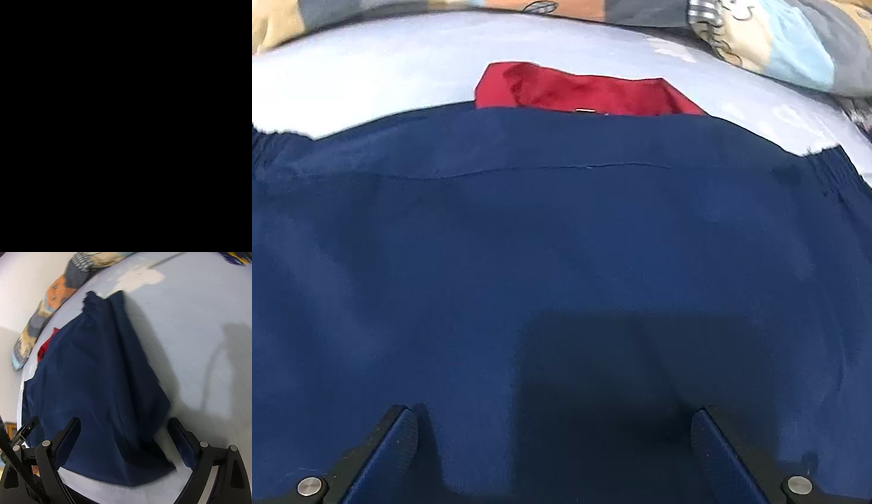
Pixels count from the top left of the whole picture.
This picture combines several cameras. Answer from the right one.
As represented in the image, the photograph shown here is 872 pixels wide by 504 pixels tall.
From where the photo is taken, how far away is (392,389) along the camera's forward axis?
0.11 meters

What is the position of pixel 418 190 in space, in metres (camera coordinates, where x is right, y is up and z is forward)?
(-0.074, 0.034, 0.176)

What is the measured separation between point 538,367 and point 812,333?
14.6 centimetres

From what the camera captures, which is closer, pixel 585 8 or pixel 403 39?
pixel 403 39

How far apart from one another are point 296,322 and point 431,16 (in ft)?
1.75

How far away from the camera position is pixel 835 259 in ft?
0.64

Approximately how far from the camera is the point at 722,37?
0.46 m

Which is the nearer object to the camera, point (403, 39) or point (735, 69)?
point (403, 39)

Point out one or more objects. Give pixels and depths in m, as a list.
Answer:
- red garment [588,92]: 0.274 m
- large navy blue garment [535,279]: 0.150 m

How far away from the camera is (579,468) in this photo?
0.11m

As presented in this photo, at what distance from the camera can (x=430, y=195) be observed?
175 millimetres

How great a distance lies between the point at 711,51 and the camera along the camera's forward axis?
0.50 metres

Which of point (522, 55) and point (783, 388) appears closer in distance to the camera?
point (783, 388)

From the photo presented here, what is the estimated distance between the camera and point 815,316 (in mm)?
163

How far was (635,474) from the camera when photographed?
0.351 ft

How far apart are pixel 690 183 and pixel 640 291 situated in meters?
0.09

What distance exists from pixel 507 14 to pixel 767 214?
48.6 cm

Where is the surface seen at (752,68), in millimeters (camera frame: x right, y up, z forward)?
(314, 322, 490)
